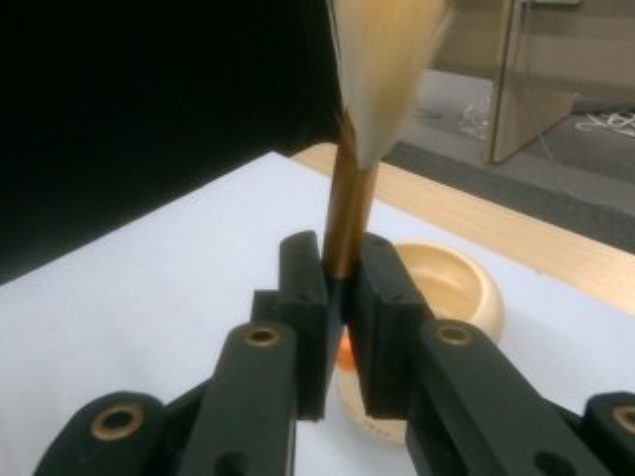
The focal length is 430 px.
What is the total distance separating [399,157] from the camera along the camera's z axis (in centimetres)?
209.9

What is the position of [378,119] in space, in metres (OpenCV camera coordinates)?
(0.010, -0.019, 0.072)

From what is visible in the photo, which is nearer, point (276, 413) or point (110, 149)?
point (276, 413)

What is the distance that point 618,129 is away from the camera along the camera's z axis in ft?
6.784

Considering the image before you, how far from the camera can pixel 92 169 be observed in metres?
0.990

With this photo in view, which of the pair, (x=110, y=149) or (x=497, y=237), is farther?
(x=110, y=149)

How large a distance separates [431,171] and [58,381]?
1815mm

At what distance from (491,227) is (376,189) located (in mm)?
151

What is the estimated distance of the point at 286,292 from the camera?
3.11 inches

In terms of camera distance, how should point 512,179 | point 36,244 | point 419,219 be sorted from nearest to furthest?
1. point 419,219
2. point 36,244
3. point 512,179

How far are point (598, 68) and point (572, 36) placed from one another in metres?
0.138

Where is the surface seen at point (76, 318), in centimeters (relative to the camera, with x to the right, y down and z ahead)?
(-23.6, 7.9, 40.6)

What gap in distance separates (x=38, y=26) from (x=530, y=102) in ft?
5.818

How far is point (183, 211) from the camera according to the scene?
540 mm

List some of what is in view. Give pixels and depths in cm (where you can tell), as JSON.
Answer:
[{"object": "pale bristles", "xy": [381, 60]}, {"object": "brush", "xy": [350, 213], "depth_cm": 8.7}]

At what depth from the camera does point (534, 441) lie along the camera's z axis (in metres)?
0.049

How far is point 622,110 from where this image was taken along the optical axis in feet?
7.263

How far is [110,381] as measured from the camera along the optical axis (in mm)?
345
